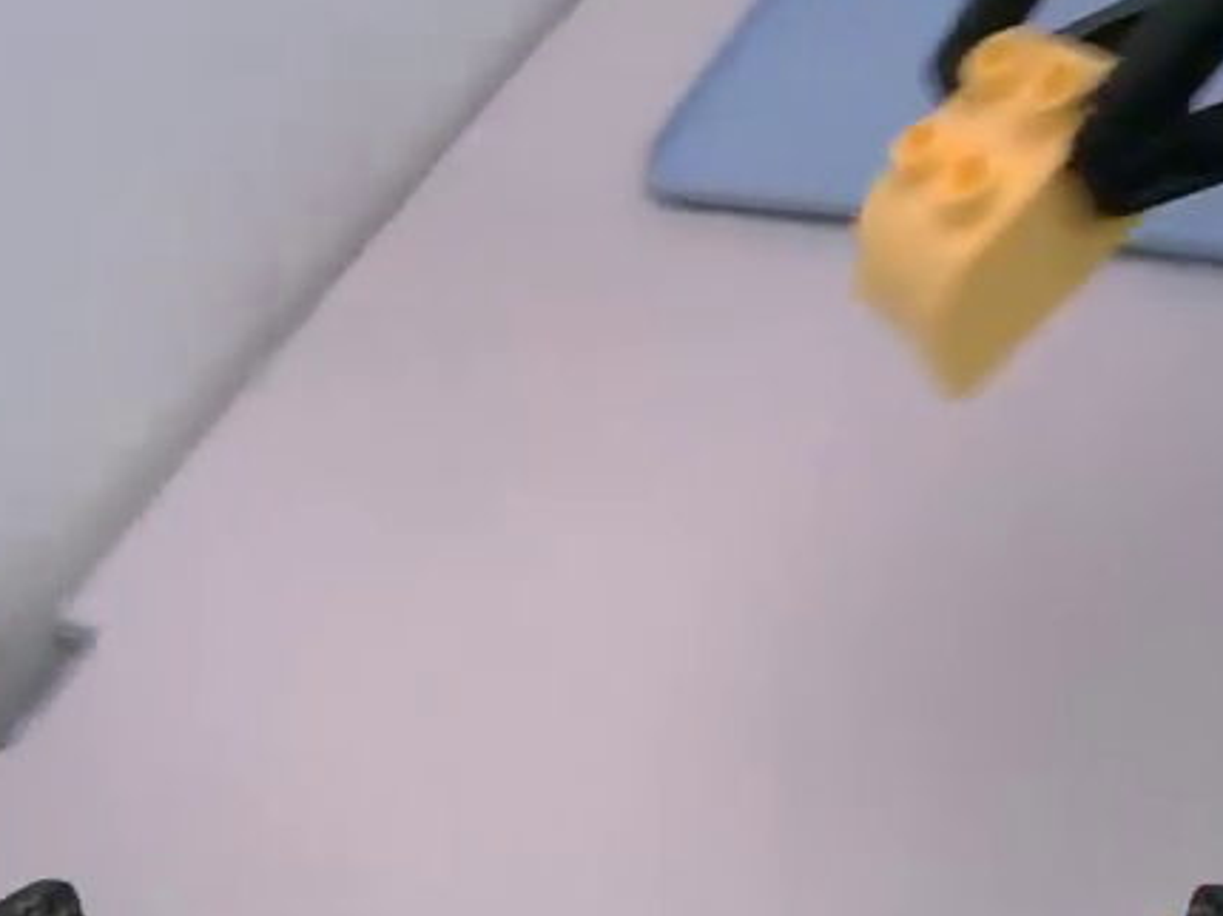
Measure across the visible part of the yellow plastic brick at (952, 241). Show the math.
Real size ≈ 3.9 cm
Endpoints: (882, 312), (1083, 111)
Apparent size = sqrt((1083 - 882)^2 + (312 - 111)^2) = 284 px
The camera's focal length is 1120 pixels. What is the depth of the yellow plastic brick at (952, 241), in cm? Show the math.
Distance from the camera = focal length * real size / apparent size = 1120 * 3.9 / 284 = 15.4 cm
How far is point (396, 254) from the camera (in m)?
0.62
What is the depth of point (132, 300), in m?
0.53
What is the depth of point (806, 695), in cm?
39.2
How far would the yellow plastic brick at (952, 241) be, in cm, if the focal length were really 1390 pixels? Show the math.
Distance from the camera = focal length * real size / apparent size = 1390 * 3.9 / 284 = 19.1 cm
